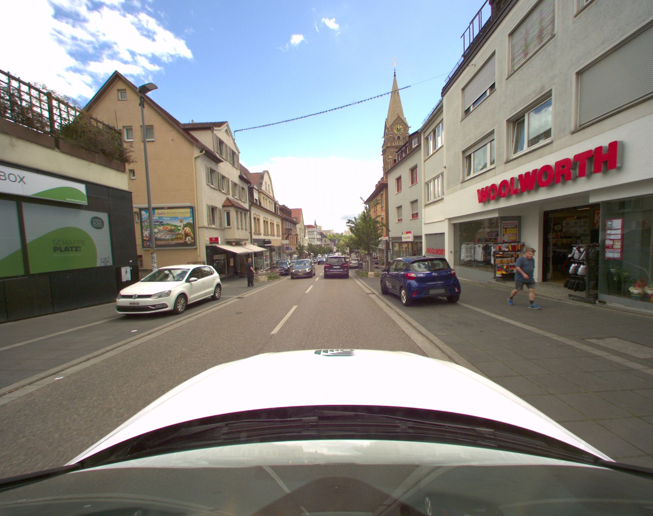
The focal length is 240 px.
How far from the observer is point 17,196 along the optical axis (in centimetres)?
679

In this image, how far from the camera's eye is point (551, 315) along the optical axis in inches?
212

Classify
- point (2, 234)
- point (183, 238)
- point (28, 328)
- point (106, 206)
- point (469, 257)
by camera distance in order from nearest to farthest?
point (28, 328), point (2, 234), point (106, 206), point (469, 257), point (183, 238)

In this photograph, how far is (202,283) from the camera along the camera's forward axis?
880cm

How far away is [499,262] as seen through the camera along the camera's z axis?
9497mm

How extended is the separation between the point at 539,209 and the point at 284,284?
12.7m

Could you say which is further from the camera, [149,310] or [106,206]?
[106,206]

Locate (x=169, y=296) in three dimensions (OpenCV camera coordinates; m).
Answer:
(-4.68, 1.15, 7.08)

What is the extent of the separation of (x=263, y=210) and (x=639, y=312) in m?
31.9

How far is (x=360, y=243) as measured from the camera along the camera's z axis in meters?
20.1

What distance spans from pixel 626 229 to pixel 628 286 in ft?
4.81

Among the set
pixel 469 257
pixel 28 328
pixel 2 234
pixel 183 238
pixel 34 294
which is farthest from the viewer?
pixel 183 238

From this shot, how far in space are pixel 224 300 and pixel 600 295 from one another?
1162 cm

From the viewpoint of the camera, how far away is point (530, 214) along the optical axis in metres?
9.30

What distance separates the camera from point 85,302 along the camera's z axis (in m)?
8.64

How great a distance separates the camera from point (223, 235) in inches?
791

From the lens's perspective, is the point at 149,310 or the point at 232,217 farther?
the point at 232,217

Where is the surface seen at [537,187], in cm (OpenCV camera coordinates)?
(633, -208, 750)

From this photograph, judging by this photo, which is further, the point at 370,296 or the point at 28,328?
the point at 370,296

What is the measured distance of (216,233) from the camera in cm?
1894

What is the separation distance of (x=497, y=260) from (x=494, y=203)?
86.5 inches

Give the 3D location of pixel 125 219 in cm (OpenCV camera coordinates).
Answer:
(-874, -158, 1038)

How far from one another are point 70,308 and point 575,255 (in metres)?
15.4
